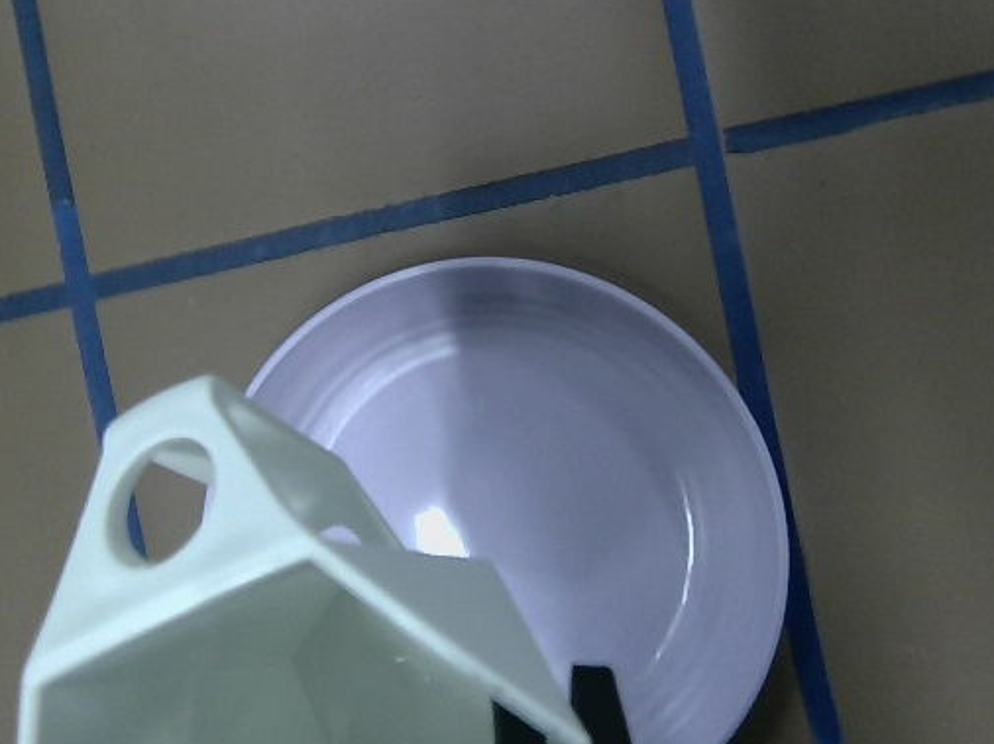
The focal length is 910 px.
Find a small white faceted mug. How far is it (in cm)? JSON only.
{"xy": [260, 666], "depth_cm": 17.1}
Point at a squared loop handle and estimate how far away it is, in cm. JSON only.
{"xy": [156, 491], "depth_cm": 34.5}
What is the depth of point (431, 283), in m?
0.307
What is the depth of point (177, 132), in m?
0.337
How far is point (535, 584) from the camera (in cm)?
32.3
